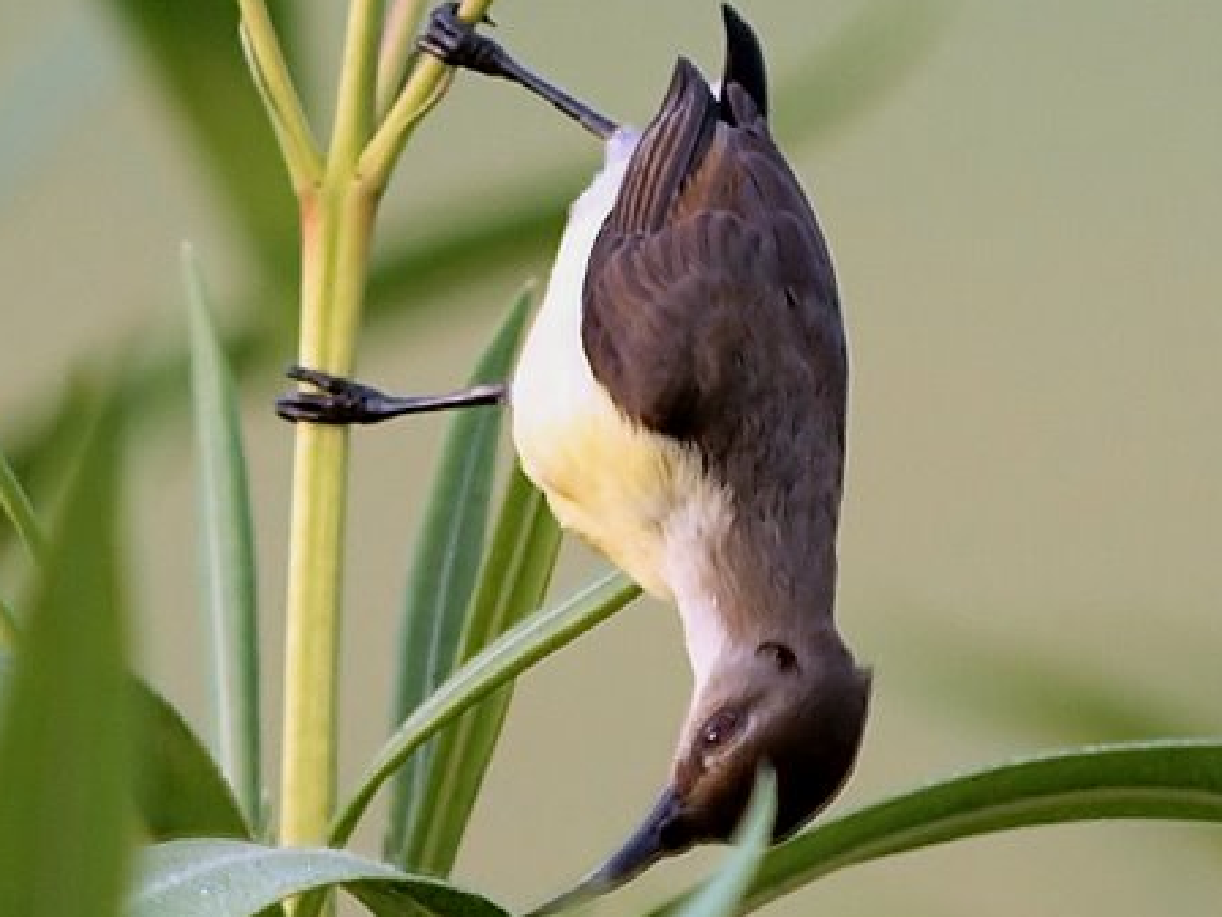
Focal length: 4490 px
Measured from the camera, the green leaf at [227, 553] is 37.0 centimetres away.
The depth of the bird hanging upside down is 48.5 centimetres.
